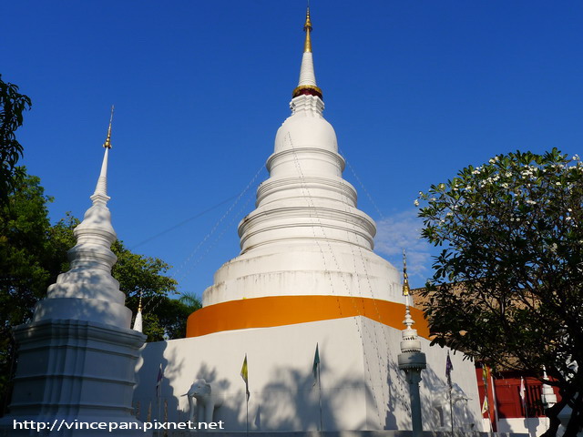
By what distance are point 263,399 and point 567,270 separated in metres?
7.83

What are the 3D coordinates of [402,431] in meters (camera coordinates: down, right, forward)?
(4.57, 2.38, 10.91)

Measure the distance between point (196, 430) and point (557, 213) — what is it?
931cm

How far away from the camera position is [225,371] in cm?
1362

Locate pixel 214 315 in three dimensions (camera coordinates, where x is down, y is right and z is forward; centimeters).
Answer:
(292, -232, 1527)

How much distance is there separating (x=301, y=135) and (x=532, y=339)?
1293cm

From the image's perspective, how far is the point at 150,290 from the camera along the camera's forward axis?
91.9 ft

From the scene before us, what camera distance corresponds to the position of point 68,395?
31.3 feet

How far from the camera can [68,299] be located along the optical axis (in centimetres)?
1034

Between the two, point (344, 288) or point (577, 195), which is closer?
point (577, 195)

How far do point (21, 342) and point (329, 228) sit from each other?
381 inches

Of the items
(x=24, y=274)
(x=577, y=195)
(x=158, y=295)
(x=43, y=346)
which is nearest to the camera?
(x=577, y=195)

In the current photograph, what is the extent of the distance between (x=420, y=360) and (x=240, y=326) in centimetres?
594

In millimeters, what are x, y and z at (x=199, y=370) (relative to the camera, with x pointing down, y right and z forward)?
(4223, -2534, 14039)

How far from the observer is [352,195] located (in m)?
19.2

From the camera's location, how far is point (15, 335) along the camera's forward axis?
34.2ft

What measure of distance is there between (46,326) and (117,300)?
1.60m

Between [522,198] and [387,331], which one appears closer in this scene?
[522,198]

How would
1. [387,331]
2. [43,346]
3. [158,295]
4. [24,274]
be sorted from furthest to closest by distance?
[158,295] → [24,274] → [387,331] → [43,346]

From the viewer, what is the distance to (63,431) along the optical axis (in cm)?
898

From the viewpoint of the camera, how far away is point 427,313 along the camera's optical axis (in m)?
9.30

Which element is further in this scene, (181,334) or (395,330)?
(181,334)

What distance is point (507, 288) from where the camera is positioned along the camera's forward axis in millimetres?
8734
